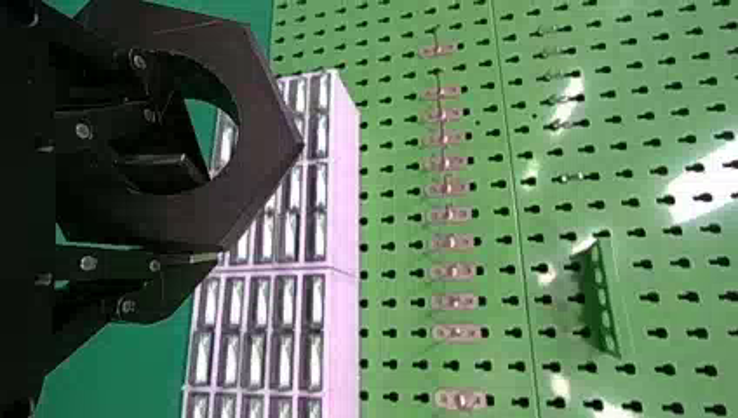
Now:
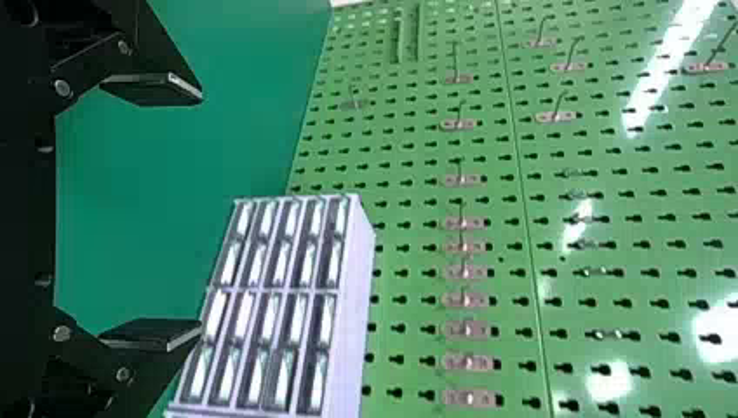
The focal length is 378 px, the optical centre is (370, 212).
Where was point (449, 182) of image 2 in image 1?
[427, 53]
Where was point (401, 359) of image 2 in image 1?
[392, 220]
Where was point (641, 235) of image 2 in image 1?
[608, 86]
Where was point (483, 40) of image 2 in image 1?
out of view
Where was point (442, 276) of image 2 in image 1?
[424, 141]
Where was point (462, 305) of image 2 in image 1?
[443, 167]
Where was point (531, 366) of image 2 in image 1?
[505, 212]
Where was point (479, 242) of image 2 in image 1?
[457, 109]
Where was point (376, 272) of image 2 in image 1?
[363, 147]
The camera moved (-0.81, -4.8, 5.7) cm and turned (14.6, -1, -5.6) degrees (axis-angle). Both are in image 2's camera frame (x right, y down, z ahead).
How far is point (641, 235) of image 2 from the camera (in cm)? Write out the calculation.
Same point in image 1: (608, 86)
Lens distortion: small
With the camera's turn undone = (608, 86) rotated by (-14.6, 1, 5.6) degrees = (613, 209)
Shift in x = 613 − 641 = -28 px
Pixels from centre = 613 − 370 = 243 px
Depth = (focal length × move right − pixels from centre × move ahead) / shift = (378 × (-0.81) − 243 × 5.7) / (-28) = (-306.18 − 1385.1) / (-28) = -1691.28 / (-28) = 60.4 cm
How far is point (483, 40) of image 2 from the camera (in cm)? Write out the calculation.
Same point in image 1: out of view, so can't triangulate
Depth ≈ 95.5 cm
